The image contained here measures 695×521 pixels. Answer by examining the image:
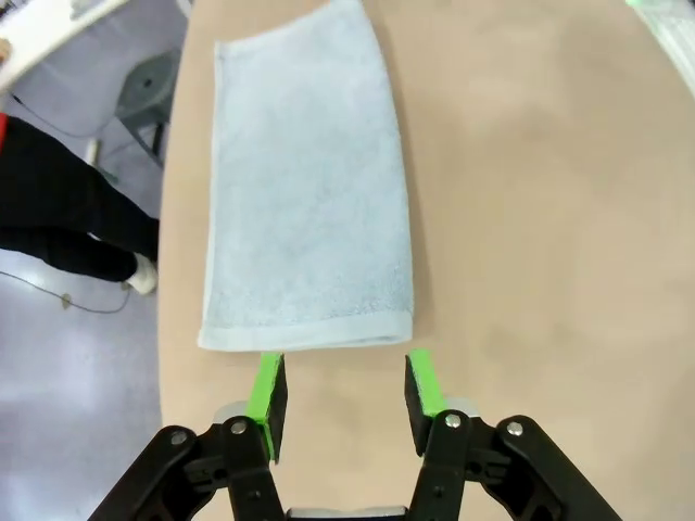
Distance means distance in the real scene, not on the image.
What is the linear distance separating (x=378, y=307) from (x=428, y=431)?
191mm

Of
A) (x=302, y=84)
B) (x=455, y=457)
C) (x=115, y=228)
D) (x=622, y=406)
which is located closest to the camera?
(x=455, y=457)

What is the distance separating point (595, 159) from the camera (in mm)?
291

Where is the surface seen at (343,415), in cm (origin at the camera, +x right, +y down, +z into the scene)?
(-0.2, 11.2, 28.7)

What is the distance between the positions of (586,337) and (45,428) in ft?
6.924

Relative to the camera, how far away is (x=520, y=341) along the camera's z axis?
0.272 metres

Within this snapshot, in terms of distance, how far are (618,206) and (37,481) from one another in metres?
2.370

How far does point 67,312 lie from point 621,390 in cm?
196.4

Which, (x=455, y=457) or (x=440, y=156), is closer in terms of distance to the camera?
(x=455, y=457)

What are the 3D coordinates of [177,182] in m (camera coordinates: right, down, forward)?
(-0.176, -0.089, 0.380)

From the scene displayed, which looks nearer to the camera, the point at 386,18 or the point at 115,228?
the point at 386,18

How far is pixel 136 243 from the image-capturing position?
110.6 centimetres

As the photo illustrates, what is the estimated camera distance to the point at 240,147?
1.217ft

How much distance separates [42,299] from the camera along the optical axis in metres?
1.562

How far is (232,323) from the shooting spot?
325 mm

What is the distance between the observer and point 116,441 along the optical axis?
1.292 meters

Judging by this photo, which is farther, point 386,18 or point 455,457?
point 386,18

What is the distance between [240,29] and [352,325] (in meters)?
0.394

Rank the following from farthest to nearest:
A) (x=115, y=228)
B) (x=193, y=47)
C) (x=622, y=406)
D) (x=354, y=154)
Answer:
(x=115, y=228) > (x=193, y=47) > (x=354, y=154) > (x=622, y=406)

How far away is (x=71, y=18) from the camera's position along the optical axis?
1.969 ft

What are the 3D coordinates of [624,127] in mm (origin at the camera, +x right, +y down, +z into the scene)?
(265, -134, 291)

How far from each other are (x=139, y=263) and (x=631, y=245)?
146.7 cm

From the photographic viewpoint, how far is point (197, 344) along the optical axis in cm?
32.8
